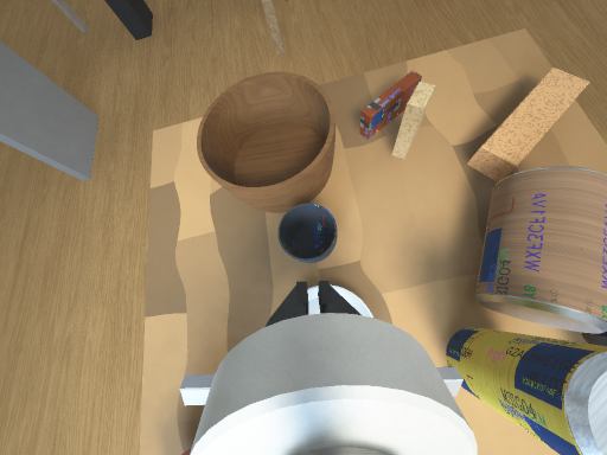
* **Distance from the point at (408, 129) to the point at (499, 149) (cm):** 9
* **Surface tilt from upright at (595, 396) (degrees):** 88
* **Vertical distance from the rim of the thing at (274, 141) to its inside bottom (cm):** 7
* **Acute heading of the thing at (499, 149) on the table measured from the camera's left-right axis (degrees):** 46
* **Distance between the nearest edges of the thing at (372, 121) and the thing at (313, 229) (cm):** 11
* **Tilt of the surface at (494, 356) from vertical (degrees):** 0
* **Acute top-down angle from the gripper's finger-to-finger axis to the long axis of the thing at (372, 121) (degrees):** 37
